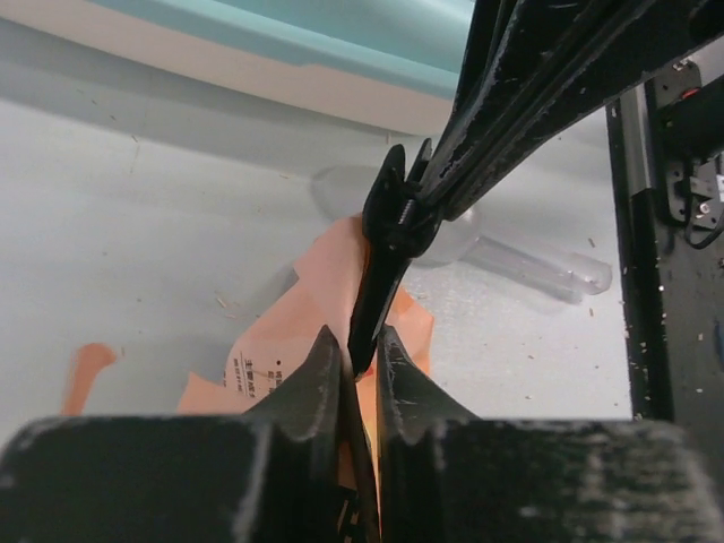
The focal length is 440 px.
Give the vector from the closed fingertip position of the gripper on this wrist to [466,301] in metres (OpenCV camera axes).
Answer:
(0.077, 0.002, 0.182)

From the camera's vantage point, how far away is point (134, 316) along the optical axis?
26.3 cm

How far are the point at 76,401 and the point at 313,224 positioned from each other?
177 mm

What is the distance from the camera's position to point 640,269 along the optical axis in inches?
15.93

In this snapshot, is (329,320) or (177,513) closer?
(177,513)

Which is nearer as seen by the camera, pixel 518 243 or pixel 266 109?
pixel 266 109

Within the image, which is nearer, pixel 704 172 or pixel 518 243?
pixel 518 243

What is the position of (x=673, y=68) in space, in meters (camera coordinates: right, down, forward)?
(0.325, -0.218, 0.461)

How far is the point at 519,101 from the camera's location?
0.11 meters

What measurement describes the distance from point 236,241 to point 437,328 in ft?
0.50

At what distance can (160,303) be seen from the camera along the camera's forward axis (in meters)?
0.27

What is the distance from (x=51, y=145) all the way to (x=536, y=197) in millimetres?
360

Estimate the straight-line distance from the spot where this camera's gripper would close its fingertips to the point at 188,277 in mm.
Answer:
170

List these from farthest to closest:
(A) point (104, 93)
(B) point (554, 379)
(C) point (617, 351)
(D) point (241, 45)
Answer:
(C) point (617, 351) → (B) point (554, 379) → (A) point (104, 93) → (D) point (241, 45)

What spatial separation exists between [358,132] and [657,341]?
314 millimetres

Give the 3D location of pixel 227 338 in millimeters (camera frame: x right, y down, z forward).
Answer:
(-86, 40, 275)

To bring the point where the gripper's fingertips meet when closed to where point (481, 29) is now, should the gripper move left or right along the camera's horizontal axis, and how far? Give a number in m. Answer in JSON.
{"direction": "right", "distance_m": 0.037}

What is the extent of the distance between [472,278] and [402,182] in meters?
0.21

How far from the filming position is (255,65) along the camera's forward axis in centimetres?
26.8

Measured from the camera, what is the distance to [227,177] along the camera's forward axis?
0.991ft

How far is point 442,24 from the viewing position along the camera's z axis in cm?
24.3

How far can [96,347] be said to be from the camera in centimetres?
25.3

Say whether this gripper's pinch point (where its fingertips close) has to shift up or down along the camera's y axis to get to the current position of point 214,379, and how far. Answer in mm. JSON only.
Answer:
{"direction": "down", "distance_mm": 46}

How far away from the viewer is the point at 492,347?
0.33 m

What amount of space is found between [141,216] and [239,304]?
0.273ft

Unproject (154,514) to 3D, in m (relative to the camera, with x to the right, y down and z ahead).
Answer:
(-0.015, 0.017, 0.030)

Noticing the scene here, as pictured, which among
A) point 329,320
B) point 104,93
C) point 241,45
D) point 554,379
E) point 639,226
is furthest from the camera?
point 639,226
